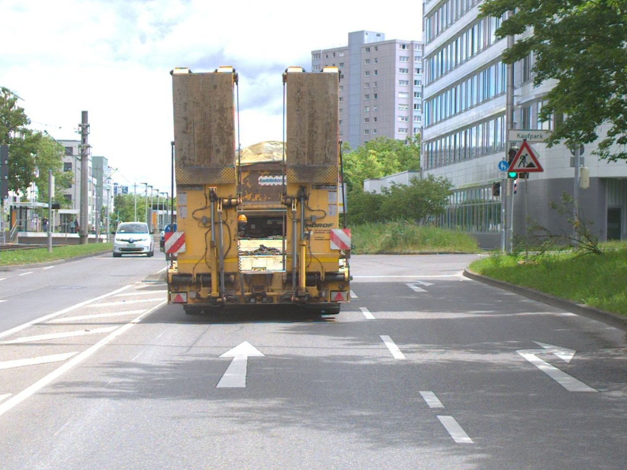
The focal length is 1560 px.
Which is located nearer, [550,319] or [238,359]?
[238,359]

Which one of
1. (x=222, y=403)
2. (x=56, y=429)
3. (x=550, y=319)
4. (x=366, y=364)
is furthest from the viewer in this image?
(x=550, y=319)

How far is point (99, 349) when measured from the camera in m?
16.6

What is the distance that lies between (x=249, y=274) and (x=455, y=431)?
415 inches

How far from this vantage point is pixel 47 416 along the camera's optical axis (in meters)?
11.4

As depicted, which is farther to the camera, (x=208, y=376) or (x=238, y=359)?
(x=238, y=359)

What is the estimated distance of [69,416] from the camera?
1137cm

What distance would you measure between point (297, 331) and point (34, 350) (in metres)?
3.61

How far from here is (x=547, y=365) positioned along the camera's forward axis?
50.2 feet

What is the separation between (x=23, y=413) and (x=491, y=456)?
3.62m

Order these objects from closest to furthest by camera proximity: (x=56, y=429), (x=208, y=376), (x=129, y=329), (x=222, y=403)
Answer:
(x=56, y=429)
(x=222, y=403)
(x=208, y=376)
(x=129, y=329)

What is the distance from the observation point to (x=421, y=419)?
11530mm

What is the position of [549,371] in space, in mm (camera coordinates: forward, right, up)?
(14823, 2231, -1285)

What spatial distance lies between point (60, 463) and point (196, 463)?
2.67 feet

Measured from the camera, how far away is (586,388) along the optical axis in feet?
44.4

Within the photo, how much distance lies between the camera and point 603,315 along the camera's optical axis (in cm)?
2170

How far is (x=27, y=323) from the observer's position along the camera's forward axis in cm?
2045

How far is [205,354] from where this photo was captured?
16300mm

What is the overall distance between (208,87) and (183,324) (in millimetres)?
3158

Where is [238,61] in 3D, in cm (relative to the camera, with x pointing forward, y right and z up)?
(2092, -100, 230)

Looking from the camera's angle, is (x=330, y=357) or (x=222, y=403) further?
(x=330, y=357)

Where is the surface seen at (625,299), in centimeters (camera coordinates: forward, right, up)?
(2191, 436, -90)

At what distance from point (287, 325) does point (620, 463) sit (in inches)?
424
